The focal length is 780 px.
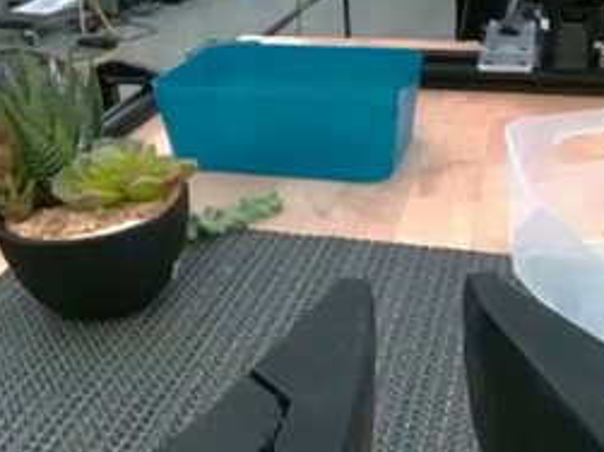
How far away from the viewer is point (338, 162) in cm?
54.9

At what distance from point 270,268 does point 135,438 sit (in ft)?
0.475

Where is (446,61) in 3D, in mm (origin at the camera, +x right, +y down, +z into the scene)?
(143, -163, 753)

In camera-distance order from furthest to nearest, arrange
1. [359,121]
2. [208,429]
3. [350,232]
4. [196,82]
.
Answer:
1. [196,82]
2. [359,121]
3. [350,232]
4. [208,429]

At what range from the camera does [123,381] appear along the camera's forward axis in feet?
1.228

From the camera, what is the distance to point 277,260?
46.3 centimetres

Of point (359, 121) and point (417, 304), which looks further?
point (359, 121)

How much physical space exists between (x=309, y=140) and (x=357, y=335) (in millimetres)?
467

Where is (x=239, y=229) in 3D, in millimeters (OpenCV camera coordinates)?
(-39, 2, 499)

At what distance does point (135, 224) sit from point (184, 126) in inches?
7.67

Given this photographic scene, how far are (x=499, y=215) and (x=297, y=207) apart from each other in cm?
13.3

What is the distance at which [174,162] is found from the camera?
417 mm

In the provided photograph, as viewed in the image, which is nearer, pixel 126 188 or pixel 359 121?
pixel 126 188

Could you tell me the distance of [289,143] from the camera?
1.807 ft

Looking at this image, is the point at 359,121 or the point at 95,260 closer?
the point at 95,260

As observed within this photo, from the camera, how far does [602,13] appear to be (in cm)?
68.0

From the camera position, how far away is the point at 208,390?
1.191 ft

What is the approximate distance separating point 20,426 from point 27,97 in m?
0.163

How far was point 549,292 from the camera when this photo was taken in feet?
1.230

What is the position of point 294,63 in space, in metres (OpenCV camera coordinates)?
(-0.006, -0.136, 0.643)

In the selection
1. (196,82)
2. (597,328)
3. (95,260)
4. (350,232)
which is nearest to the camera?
(597,328)

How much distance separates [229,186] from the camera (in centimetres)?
56.0

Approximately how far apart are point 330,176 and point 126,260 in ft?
0.664
